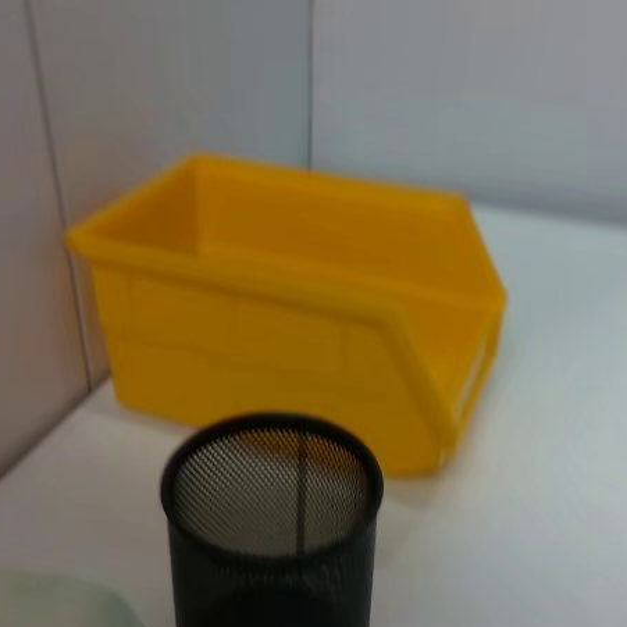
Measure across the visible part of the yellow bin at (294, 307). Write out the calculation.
Actual size ≈ 24.1 cm
Edges: (91, 281), (496, 348)
Apparent size = sqrt((496 - 91)^2 + (348 - 281)^2) = 411 px
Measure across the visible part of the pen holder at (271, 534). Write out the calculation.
Actual size ≈ 7.3 cm
Edges: (168, 540), (374, 540)
Apparent size = 374 - 168 = 206 px
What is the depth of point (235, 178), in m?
0.546
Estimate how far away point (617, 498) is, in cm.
46.2
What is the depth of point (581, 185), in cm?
77.5
